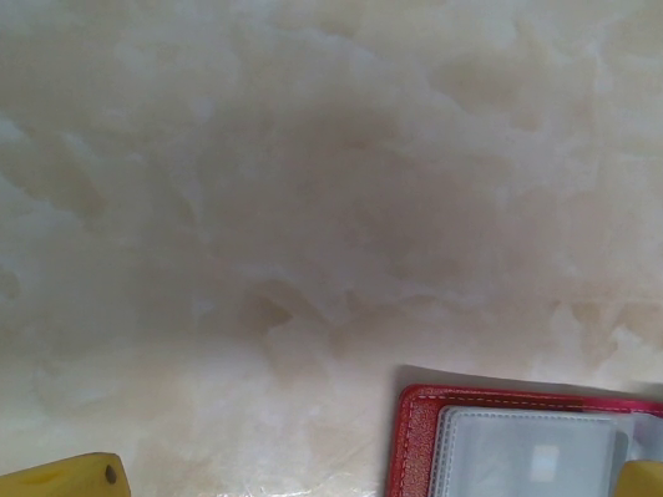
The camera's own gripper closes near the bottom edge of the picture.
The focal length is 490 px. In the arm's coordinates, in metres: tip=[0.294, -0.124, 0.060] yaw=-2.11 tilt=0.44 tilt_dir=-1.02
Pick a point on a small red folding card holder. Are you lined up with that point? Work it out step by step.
Small red folding card holder: at (420, 405)
Where the gripper would land: (335, 411)
Offset right in the picture ~ 0.025 m
Offset up in the picture ~ 0.002 m
Picture right, in the arm's axes = (cos(yaw), sin(yaw)) = (cos(-2.11), sin(-2.11)) = (-0.513, -0.858)
Picture up, in the arm's axes = (-sin(yaw), cos(yaw)) = (0.858, -0.513)
Move = offset right * picture right + offset up * picture up = 0.025 * (-0.513, -0.858) + 0.002 * (0.858, -0.513) = (-0.011, -0.022) m
Target = tip + move = (0.294, -0.124) + (-0.011, -0.022) = (0.283, -0.146) m
Length of the move = sqrt((-0.011)**2 + (-0.022)**2) = 0.025 m
Lined up (within 0.02 m)? 0.025 >= 0.02, so no
